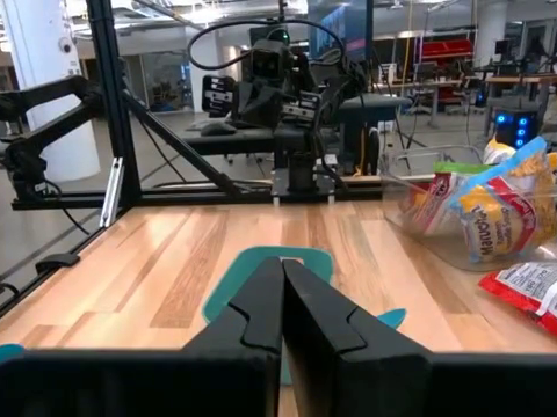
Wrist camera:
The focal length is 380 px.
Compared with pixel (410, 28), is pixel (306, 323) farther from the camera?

No.

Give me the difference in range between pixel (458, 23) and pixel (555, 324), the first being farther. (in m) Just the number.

4.62

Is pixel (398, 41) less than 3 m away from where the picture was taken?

No.

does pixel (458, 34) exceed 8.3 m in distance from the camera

No.

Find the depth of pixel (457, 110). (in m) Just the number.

5.38

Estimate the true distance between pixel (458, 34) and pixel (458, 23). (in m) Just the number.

0.15

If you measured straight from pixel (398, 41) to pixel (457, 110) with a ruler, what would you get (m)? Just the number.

1.30

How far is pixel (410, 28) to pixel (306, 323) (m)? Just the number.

5.51

